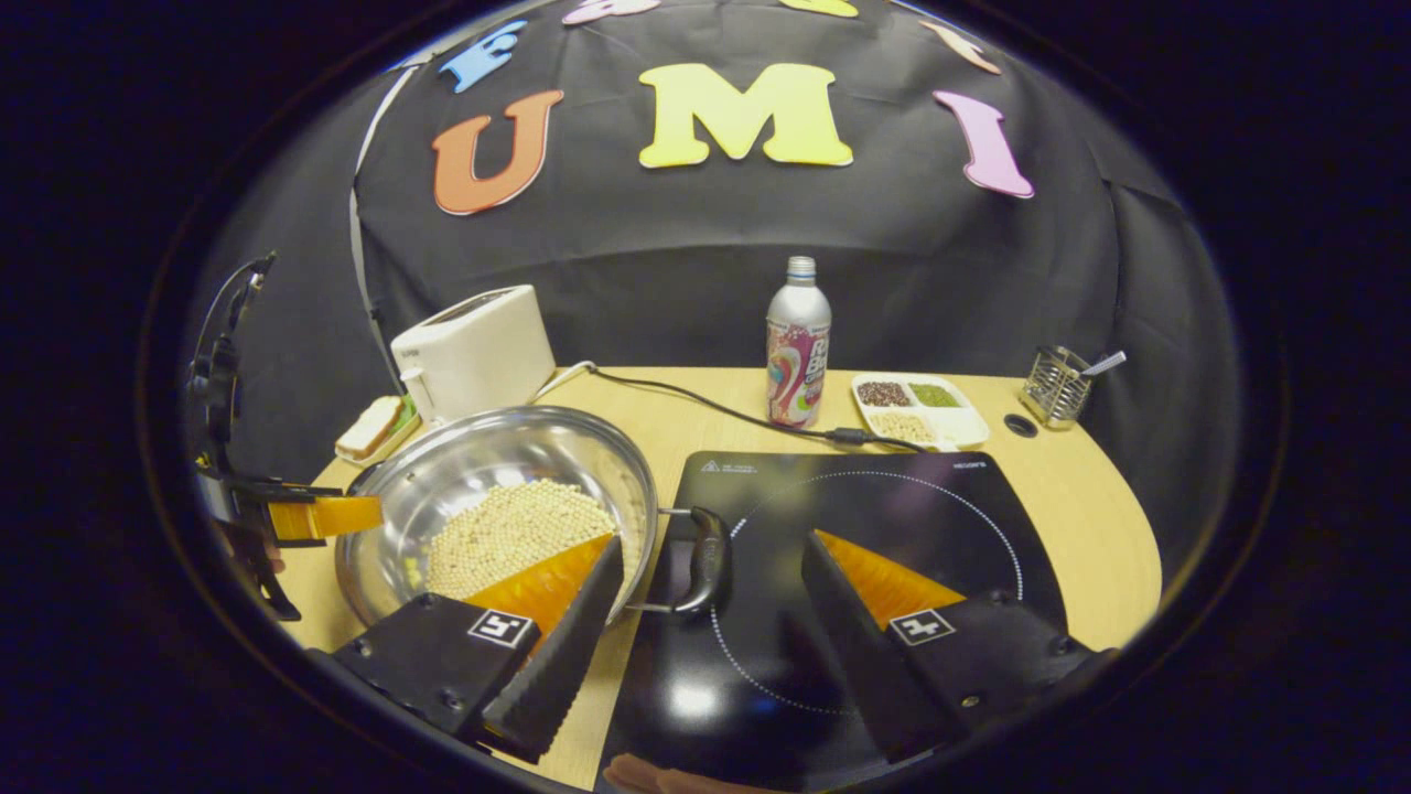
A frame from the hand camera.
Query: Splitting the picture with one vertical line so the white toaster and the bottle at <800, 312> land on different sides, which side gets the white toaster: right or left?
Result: left
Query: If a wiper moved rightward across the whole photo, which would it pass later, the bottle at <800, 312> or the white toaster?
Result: the bottle
